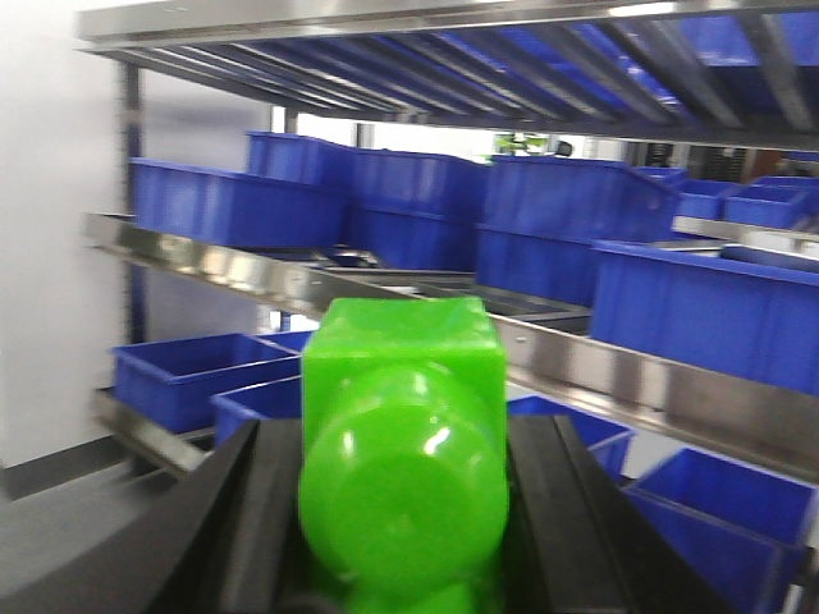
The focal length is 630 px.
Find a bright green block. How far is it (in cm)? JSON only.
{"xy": [399, 448], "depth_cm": 8.7}
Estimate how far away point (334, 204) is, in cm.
177.9
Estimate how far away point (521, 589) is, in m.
0.088
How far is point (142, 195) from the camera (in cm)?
180.4
